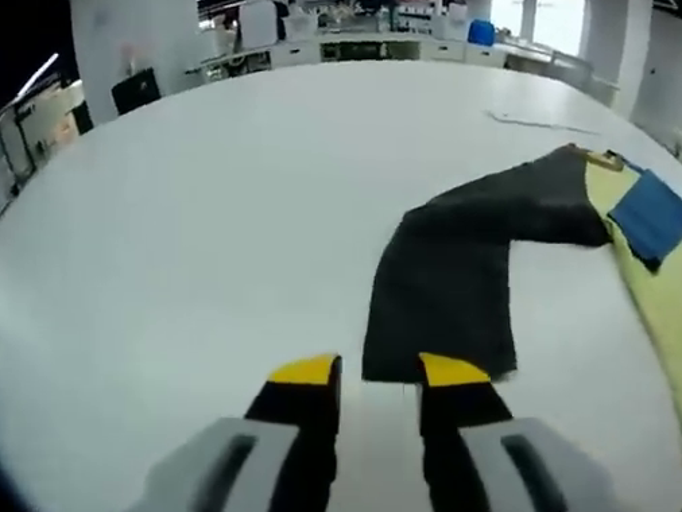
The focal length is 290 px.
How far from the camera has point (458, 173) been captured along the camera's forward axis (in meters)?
0.283

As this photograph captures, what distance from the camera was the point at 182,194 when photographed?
300 millimetres

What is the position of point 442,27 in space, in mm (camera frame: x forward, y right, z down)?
(1760, 822, -1980)

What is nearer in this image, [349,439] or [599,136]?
[349,439]

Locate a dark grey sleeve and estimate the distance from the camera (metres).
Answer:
[449,271], 0.192 metres

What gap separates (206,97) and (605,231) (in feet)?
3.003

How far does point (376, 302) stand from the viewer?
0.183m

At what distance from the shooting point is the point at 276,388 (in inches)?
3.60

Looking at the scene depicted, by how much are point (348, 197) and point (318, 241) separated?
0.062 meters

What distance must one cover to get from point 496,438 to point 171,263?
0.846ft

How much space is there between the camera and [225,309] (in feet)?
0.618

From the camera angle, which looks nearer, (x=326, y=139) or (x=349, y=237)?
(x=349, y=237)

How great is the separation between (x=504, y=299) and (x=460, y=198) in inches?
3.70

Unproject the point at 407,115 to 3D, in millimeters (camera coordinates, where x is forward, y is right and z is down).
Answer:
(412, 104, -228)

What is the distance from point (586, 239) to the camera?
0.197 m

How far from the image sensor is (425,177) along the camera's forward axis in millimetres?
280

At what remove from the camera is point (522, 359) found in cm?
14.2

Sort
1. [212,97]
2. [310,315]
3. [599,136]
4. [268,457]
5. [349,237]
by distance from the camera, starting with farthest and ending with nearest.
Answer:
[212,97] > [599,136] > [349,237] > [310,315] > [268,457]

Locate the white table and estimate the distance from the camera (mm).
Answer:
(186, 190), 305 mm
